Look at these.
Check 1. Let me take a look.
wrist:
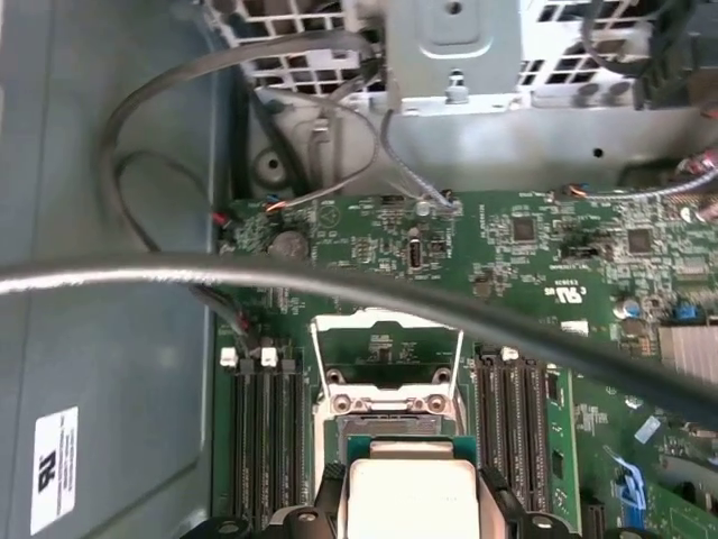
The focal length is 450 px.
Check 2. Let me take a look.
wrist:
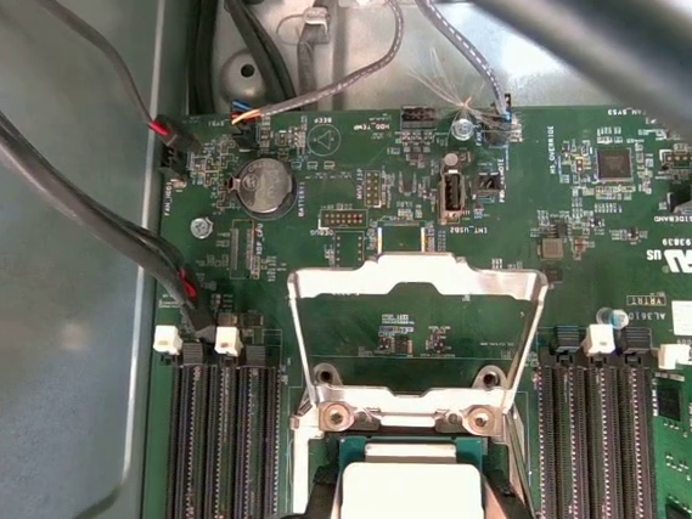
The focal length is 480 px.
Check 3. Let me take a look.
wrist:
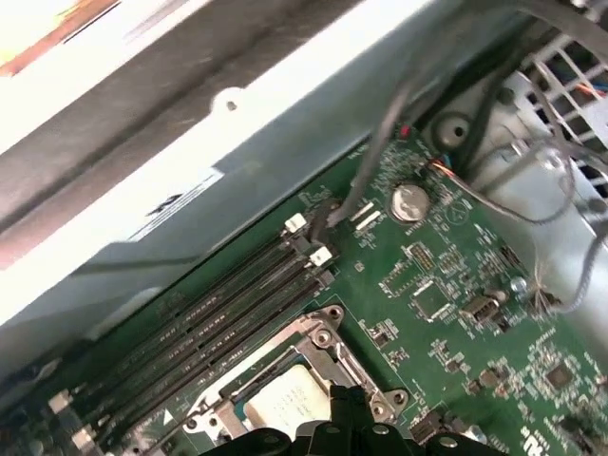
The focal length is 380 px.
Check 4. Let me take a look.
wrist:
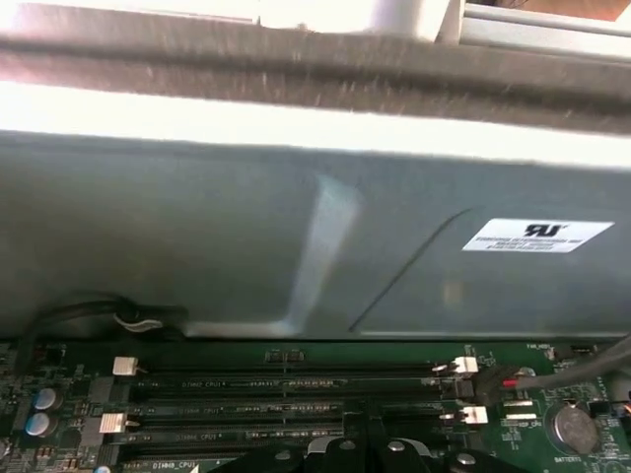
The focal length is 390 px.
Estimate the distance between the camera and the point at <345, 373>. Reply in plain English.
That's 7.0 inches.

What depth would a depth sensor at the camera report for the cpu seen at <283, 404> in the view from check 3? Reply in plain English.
I'd say 7.4 inches.

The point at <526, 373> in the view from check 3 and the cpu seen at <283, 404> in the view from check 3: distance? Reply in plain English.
Close to 5.1 inches.

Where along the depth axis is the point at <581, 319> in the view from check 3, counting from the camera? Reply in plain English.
I'd say 8.4 inches.

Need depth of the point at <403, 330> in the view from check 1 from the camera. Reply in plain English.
Depth: 9.0 inches.

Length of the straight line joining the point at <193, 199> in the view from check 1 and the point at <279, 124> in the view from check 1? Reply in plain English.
My estimate is 3.1 inches.

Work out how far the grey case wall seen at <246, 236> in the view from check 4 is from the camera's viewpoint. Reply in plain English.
About 3.9 inches from the camera.

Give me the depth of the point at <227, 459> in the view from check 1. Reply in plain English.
Estimated at 8.8 inches.

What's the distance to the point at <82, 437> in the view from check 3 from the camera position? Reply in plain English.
Maybe 6.9 inches.

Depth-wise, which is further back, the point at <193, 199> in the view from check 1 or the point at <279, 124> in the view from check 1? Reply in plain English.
That would be the point at <279, 124> in the view from check 1.

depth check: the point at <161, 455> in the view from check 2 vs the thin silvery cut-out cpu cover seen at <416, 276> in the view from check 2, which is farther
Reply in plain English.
the point at <161, 455> in the view from check 2

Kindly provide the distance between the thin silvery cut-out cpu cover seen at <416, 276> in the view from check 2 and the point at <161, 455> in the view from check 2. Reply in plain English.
Somewhere around 4.5 inches.

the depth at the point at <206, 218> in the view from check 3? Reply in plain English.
The camera is 5.2 inches from the point at <206, 218> in the view from check 3.

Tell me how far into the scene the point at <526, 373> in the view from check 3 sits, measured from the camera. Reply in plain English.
The camera is 7.8 inches from the point at <526, 373> in the view from check 3.

